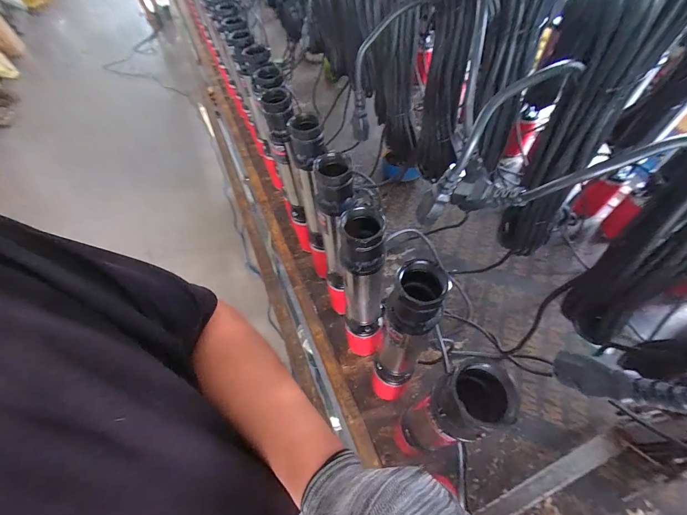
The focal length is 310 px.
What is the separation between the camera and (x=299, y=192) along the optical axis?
0.670 metres

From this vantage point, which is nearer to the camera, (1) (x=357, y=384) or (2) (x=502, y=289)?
(1) (x=357, y=384)

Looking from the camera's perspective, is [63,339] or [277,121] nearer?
[63,339]

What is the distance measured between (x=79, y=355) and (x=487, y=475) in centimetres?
68.4

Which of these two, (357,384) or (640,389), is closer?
(640,389)

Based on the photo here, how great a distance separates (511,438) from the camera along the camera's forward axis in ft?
1.997

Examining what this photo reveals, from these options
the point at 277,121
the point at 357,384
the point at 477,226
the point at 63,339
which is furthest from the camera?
the point at 477,226

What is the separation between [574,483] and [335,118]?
3.450ft

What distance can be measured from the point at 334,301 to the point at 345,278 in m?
0.307

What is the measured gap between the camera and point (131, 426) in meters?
0.198

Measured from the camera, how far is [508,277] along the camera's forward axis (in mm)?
806

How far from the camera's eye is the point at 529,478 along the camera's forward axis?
22.43 inches

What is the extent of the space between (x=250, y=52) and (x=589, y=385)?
2.561 feet

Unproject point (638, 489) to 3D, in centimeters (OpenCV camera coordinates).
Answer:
(53.0, 41.8, 55.4)

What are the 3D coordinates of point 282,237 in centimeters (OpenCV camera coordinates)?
(-18.3, -5.9, 92.2)

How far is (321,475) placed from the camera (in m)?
0.269

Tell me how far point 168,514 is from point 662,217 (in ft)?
1.321

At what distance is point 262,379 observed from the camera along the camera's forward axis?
1.086 feet

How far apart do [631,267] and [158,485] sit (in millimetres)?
398

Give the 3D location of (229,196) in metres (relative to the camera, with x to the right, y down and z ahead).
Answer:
(-0.797, -0.426, 2.147)

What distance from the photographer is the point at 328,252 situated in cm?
58.1

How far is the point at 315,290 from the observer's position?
820 millimetres

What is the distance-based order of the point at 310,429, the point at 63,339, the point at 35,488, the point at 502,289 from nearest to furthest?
the point at 35,488
the point at 63,339
the point at 310,429
the point at 502,289
